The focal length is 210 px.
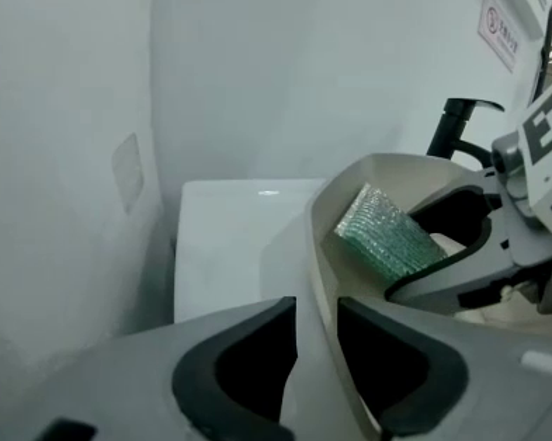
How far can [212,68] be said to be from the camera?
0.206 metres

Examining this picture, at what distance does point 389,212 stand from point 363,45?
0.827 feet

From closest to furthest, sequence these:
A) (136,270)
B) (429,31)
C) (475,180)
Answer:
(475,180), (136,270), (429,31)

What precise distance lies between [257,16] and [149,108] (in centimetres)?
16.0

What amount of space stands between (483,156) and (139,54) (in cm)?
40.5

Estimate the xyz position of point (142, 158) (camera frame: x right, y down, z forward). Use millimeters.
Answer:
(-138, -60, 200)

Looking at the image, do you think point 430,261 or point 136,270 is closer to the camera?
point 430,261

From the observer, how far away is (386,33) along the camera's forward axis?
212 mm

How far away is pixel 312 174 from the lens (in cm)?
32.1

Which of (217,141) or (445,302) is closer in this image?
(445,302)

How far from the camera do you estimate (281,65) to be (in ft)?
0.724

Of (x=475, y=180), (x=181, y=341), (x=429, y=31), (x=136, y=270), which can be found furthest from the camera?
(x=429, y=31)

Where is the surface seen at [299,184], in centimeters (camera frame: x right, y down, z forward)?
(2.8, -4.4, 25.4)

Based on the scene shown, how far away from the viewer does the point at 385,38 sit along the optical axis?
0.217 m

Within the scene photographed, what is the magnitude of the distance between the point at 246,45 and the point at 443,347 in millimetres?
297

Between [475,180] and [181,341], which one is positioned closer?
[181,341]

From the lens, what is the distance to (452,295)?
0.096 metres

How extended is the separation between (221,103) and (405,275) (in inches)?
10.18

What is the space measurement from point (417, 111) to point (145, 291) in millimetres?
470

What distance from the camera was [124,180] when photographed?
156 millimetres

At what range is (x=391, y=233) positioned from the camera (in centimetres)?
13.7

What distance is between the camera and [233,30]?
18.5 centimetres

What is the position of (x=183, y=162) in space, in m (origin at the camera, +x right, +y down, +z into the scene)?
(-0.120, -0.072, 0.261)
